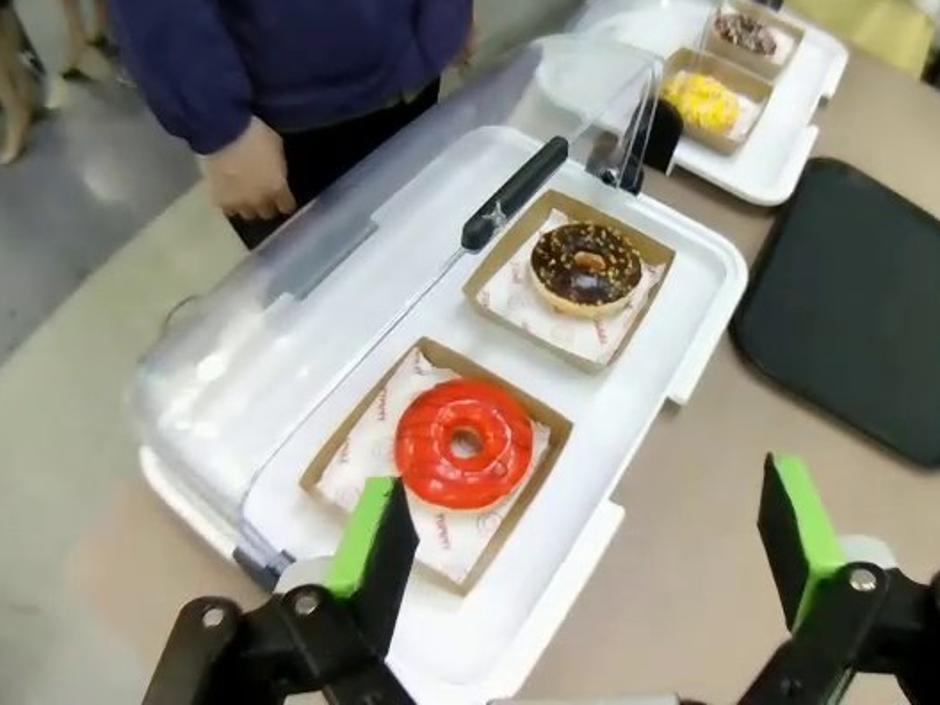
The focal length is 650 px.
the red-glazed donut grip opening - 0.090 m
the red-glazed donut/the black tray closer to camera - the red-glazed donut
